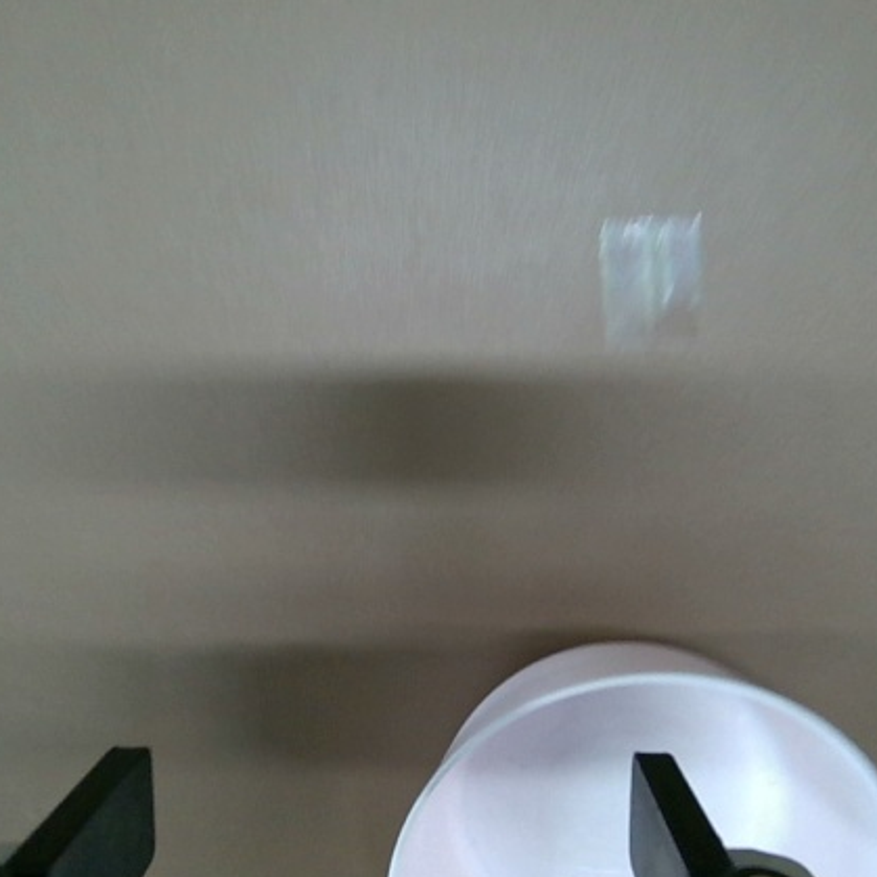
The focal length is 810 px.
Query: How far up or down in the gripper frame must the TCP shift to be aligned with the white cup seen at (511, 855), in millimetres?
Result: down: 53 mm
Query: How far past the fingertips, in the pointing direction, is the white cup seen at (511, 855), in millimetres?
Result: 57 mm
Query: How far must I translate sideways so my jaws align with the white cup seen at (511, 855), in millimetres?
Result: right: 29 mm
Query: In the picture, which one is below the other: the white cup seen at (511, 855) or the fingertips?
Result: the white cup seen at (511, 855)
